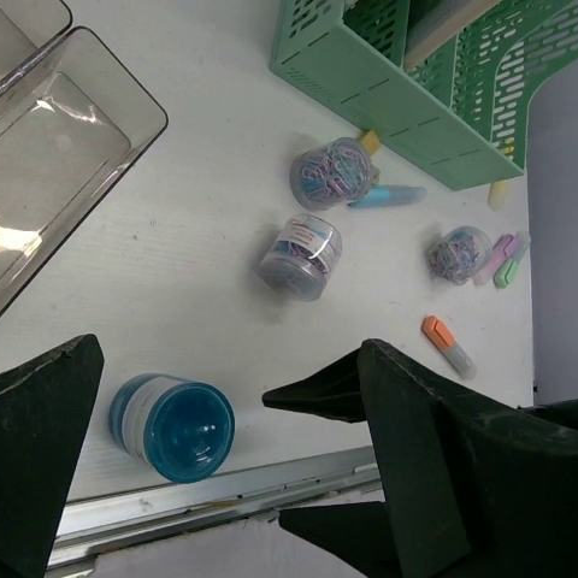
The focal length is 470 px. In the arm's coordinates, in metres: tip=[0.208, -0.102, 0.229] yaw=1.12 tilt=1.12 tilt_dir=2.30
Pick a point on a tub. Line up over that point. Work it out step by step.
Tub: pixel (172, 428)
Where the gripper would land: (42, 343)
Offset right in the picture ≈ 0.063 m
Offset up in the picture ≈ -0.053 m
Picture right, in the arm's axes = (cos(yaw), sin(yaw)) = (cos(1.12), sin(1.12)) = (0.436, 0.900)
Picture up, in the arm's axes = (-sin(yaw), cos(yaw)) = (-0.900, 0.436)
Move = offset right × picture right + offset up × picture up = 0.063 × (0.436, 0.900) + (-0.053) × (-0.900, 0.436) = (0.075, 0.034) m
New position = tip + move = (0.208, -0.102) + (0.075, 0.034) = (0.283, -0.068) m
Distance to move = √(0.075² + 0.034²) = 0.082 m
Lined up before the move (within 0.02 m)? 0.082 ≥ 0.02, so no
